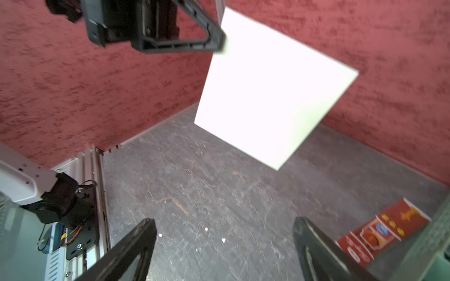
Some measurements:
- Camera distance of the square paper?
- 14.8 cm
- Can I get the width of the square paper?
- 11.8 cm
